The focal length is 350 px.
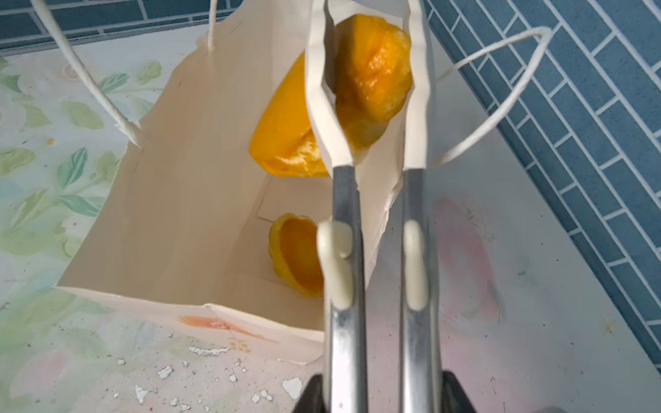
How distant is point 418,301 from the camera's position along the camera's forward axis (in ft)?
0.25

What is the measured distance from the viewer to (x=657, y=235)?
1.346ft

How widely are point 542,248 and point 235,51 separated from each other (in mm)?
494

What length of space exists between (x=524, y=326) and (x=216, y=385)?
38.5 cm

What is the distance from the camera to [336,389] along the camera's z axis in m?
0.07

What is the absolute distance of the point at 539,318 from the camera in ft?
1.49

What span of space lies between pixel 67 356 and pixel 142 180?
0.890ft

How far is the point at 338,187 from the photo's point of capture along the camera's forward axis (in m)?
0.09

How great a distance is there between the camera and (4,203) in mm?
415

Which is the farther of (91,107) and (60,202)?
(91,107)

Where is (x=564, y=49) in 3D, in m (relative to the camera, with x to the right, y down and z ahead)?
(0.330, -0.208, 0.442)

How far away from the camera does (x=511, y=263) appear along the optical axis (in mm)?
479

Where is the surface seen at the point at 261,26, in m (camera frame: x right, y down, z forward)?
(-0.045, -0.114, 0.240)

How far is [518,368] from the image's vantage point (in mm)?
425

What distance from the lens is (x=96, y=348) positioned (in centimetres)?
37.7

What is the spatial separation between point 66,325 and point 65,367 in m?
0.04

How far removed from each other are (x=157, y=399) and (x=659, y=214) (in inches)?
24.32

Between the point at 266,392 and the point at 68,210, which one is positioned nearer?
the point at 266,392

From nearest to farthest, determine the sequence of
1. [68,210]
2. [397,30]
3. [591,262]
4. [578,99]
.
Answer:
[397,30] → [68,210] → [578,99] → [591,262]

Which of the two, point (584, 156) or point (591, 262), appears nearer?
point (584, 156)

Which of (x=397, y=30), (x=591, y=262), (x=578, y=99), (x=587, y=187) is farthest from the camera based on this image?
(x=591, y=262)

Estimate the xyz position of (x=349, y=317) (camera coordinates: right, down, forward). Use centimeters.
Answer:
(0.5, 2.3, 7.8)

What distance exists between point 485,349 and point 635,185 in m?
0.29
